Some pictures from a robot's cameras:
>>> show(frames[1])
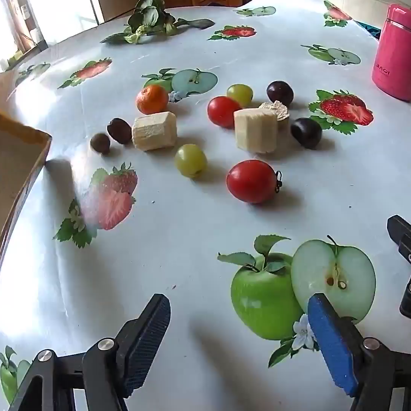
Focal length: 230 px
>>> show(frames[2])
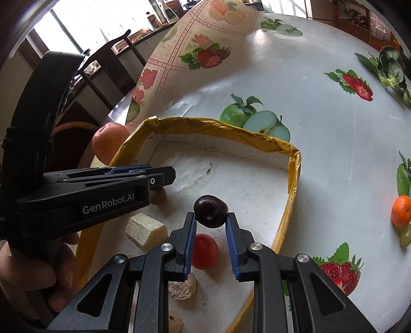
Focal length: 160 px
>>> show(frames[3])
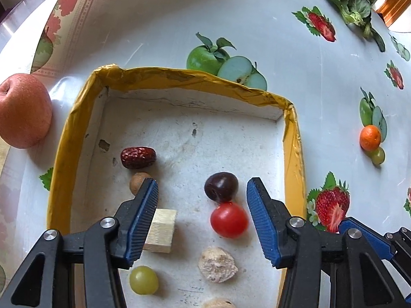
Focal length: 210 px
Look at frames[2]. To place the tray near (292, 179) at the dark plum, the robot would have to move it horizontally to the left in the image.
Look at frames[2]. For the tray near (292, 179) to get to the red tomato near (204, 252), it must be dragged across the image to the left.
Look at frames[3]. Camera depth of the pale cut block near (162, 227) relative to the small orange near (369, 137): closer.
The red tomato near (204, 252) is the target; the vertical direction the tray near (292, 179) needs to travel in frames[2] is down.
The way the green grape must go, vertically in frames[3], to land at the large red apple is up.
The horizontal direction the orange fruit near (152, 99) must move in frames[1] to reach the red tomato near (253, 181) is right.
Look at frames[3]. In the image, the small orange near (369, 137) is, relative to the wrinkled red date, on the right.
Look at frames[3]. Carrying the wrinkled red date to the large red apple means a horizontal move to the left in the frame.
